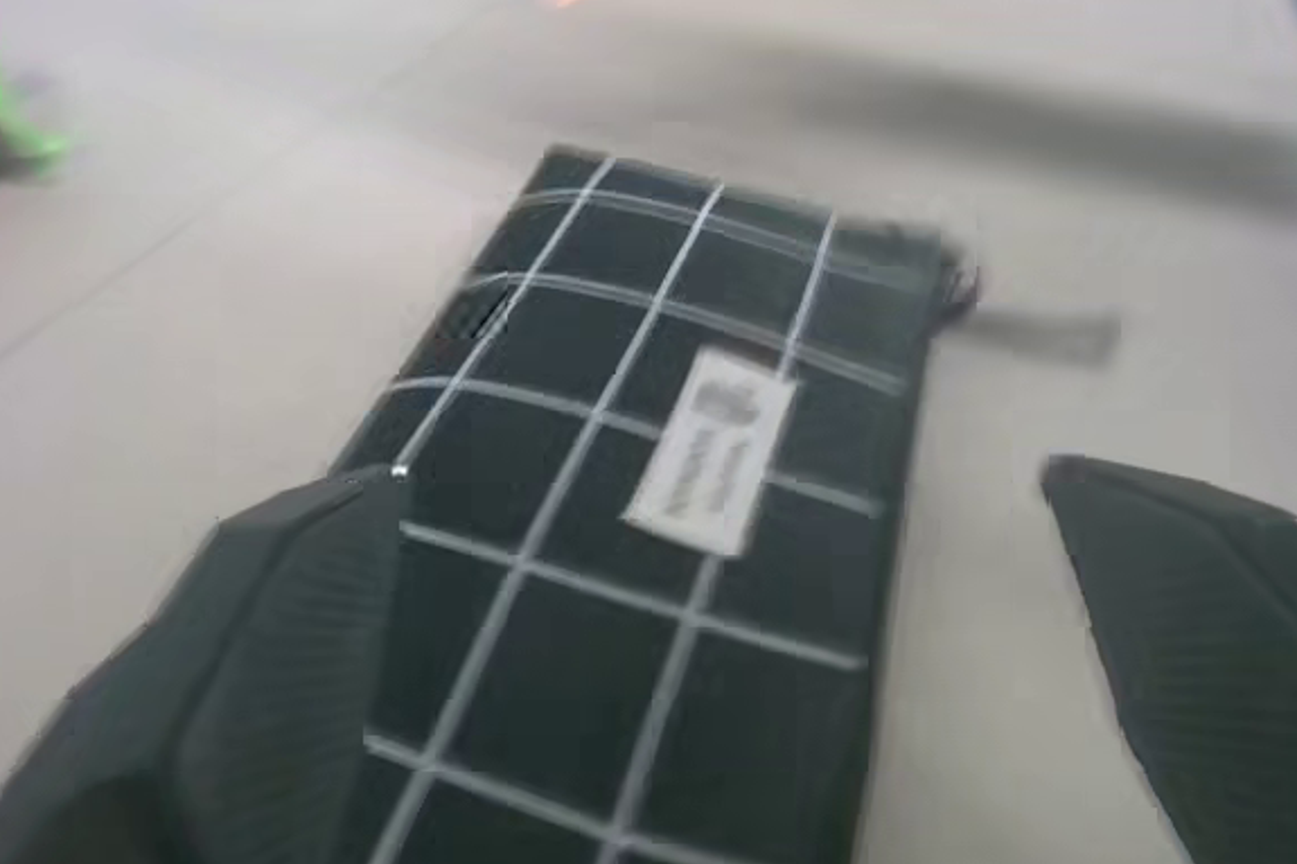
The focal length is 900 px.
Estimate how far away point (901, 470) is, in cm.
20.4
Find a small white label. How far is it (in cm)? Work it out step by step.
Position in the image: (709, 436)
Opposite edges: (664, 429), (764, 475)
Apparent span = sqrt((764 - 664)^2 + (475 - 429)^2) = 110 px
Actual span: about 2.4 cm
Depth = focal length * actual span / apparent span = 900 * 2.4 / 110 = 19.6 cm
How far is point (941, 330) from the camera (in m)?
0.25
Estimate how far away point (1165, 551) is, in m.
0.08
